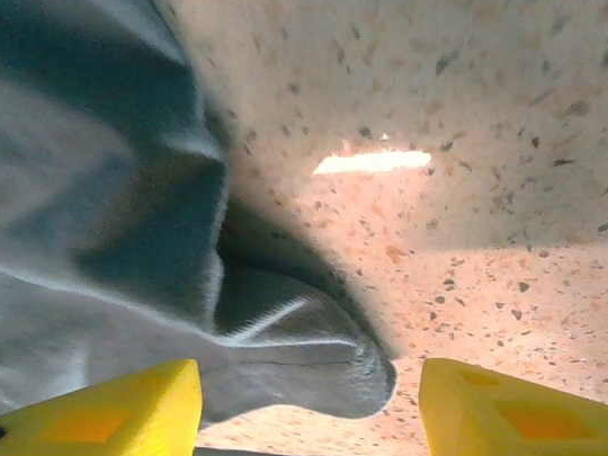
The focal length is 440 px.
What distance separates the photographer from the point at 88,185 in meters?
0.106

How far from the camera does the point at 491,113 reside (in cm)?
8.6

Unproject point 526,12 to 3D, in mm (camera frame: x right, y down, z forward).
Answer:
(38, -37, 75)

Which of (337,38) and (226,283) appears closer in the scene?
(337,38)

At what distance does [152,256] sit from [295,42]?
0.057 metres

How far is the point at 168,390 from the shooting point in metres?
0.076

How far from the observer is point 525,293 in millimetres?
112

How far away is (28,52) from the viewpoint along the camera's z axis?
0.091 metres

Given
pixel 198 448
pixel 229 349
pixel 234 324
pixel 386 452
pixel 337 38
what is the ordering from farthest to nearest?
1. pixel 198 448
2. pixel 386 452
3. pixel 229 349
4. pixel 234 324
5. pixel 337 38

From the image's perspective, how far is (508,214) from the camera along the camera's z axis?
99 mm

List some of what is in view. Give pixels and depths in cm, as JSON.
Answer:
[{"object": "shirt", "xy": [64, 212], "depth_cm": 11.0}]

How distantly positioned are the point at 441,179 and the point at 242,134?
46mm

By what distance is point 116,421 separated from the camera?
0.069 metres

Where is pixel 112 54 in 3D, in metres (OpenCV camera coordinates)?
(-0.041, -0.037, 0.092)

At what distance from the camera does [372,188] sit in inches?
4.00

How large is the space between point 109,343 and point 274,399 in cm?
6.1

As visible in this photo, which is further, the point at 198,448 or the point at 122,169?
the point at 198,448
